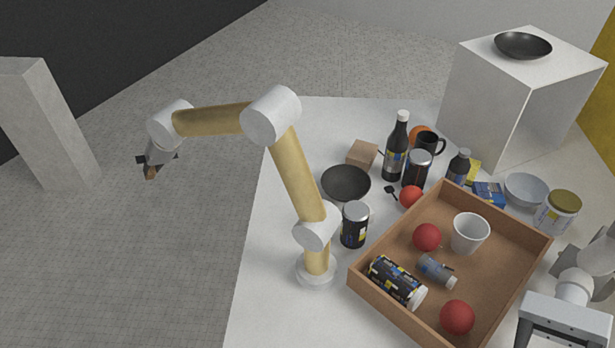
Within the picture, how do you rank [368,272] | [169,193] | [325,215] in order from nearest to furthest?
[325,215]
[368,272]
[169,193]

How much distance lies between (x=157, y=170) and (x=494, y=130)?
94.8 centimetres

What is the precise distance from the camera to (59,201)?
2.277m

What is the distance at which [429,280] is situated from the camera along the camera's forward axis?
0.930 m

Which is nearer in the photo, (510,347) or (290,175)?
(290,175)

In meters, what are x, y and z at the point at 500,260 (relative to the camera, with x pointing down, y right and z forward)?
(0.214, 0.477, 0.968)

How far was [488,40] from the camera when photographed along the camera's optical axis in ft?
3.759

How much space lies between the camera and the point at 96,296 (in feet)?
6.067

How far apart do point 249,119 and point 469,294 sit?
0.648 metres

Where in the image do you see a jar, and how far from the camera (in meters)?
[557, 212], 0.969 meters

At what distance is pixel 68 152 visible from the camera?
211.7cm

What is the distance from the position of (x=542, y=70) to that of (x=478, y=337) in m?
0.694

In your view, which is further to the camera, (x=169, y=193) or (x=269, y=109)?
(x=169, y=193)

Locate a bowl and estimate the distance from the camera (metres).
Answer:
[526, 188], 1.131 metres

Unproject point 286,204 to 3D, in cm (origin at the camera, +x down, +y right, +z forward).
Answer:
(8.5, -6.0, 110.7)

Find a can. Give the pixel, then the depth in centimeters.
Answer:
(354, 224), 92.0 centimeters

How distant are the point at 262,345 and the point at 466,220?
22.52 inches

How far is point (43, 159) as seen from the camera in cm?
215.6

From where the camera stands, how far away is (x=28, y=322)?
1.760m

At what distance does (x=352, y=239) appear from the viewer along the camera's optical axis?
962mm
